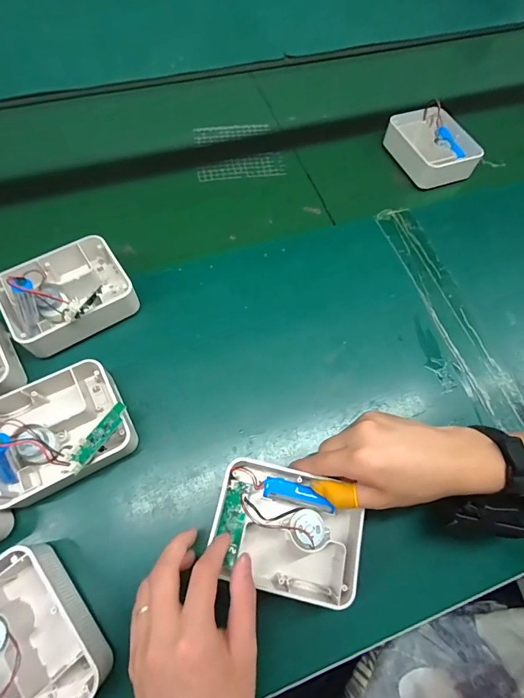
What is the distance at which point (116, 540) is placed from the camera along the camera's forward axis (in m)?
0.35

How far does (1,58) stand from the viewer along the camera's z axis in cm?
69.2

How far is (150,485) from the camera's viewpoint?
14.51 inches

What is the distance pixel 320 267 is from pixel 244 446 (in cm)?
24.7

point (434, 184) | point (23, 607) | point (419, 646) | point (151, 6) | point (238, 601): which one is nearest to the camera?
point (238, 601)

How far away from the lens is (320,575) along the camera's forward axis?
0.33 m

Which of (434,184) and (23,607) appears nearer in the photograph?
(23,607)

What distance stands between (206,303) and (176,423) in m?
0.15

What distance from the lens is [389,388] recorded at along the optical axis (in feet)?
1.38

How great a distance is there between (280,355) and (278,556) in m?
0.21

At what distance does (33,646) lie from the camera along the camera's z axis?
30.4cm

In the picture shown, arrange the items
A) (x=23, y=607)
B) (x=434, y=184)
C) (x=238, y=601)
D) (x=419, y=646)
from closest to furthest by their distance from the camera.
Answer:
(x=238, y=601) < (x=23, y=607) < (x=419, y=646) < (x=434, y=184)

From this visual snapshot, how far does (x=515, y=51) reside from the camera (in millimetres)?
888

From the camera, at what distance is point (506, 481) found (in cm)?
29.4

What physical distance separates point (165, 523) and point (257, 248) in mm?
342

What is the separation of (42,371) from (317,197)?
1.421 ft

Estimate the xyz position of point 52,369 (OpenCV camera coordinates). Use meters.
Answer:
(-0.232, 0.022, 0.411)

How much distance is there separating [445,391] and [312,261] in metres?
0.23

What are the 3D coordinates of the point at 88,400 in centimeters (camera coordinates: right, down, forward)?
(-18.1, 5.4, 38.5)

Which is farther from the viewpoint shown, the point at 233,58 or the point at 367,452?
the point at 233,58

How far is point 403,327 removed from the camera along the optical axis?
0.45 m

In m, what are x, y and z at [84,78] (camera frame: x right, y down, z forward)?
(-0.355, -0.544, 0.745)

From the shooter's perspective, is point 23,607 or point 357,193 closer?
point 23,607
